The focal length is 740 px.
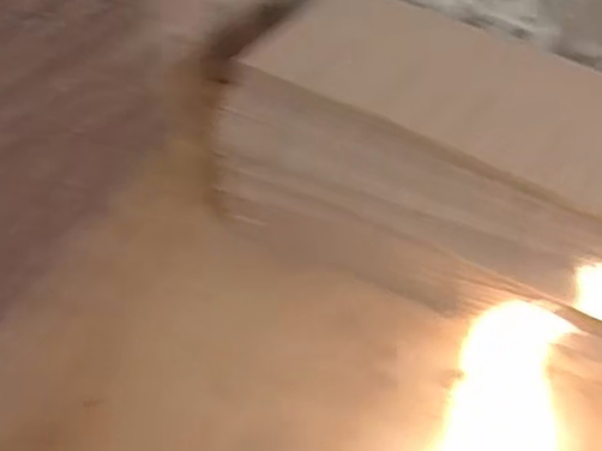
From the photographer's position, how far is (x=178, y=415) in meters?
0.606

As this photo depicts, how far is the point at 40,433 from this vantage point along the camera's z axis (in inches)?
22.73

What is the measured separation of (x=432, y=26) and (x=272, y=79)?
195 millimetres

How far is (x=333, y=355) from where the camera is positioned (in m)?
0.649

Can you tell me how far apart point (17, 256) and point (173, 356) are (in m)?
0.160

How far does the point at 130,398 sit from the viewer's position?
609 mm

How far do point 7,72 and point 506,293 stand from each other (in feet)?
1.494

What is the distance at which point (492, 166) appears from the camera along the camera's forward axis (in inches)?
26.91

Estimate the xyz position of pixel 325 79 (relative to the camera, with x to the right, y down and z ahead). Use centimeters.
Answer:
(2.1, -13.8, 71.9)

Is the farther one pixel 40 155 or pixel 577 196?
pixel 577 196

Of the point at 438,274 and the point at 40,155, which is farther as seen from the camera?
the point at 438,274

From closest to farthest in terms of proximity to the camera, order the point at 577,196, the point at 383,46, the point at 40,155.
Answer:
the point at 40,155 → the point at 577,196 → the point at 383,46

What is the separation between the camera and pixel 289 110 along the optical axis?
2.333 ft

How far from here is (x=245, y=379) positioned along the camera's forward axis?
0.633m

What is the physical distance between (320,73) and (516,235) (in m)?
0.235

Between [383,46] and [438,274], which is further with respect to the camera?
[383,46]

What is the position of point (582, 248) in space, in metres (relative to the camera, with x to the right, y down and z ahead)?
(0.236, 0.021, 0.660)

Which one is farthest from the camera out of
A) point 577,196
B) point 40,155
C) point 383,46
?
point 383,46

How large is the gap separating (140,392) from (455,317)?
0.938ft

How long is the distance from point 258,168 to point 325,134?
71 millimetres

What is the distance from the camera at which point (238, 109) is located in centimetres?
71.4

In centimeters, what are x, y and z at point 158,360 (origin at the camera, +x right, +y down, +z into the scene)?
(-12.6, 11.9, 63.5)

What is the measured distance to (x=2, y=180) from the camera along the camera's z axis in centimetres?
55.5
